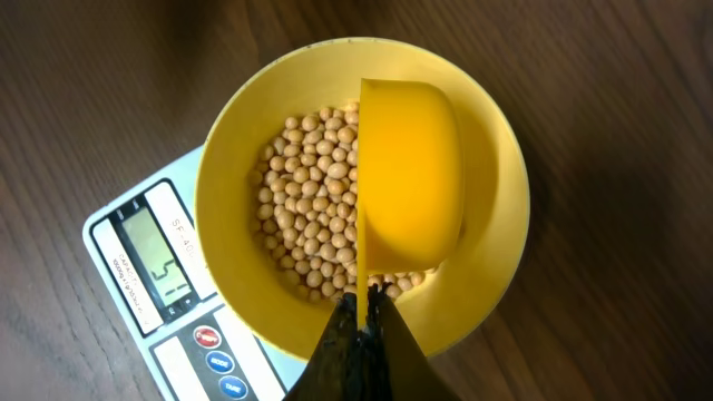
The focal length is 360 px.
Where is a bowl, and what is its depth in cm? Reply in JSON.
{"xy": [310, 79], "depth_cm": 14.1}
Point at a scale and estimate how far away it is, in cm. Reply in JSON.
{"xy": [212, 362], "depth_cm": 18.5}
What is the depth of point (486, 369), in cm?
20.1
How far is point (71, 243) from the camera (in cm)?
20.5
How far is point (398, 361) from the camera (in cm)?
6.5
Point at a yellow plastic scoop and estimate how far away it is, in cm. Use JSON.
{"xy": [409, 201], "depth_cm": 8.9}
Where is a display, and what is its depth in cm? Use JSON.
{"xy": [142, 230], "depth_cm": 18.9}
